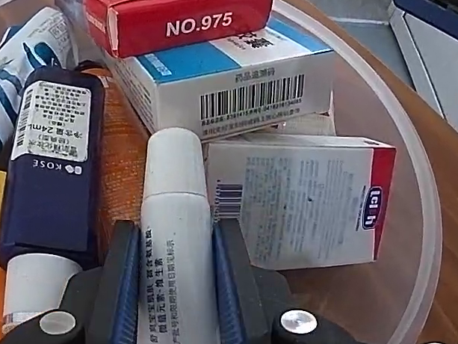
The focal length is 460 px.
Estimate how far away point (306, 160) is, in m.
0.149
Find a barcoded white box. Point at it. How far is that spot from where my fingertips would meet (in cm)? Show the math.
Where the fingertips would meet: at (170, 236), depth ≈ 13.1 cm
Barcoded white box: at (222, 87), depth ≈ 13.5 cm
Ahead = object depth - fingertip depth = 13.5 - 13.1 = 0.4 cm
Right of the fingertips ≈ 1.5 cm
Down from the fingertips ≈ -4.3 cm
Straight-line distance = sqrt(ahead^2 + right^2 + down^2) = sqrt(0.4^2 + 1.5^2 + (-4.3)^2) = 4.6 cm
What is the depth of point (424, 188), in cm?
16.7
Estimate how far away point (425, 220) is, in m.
0.156
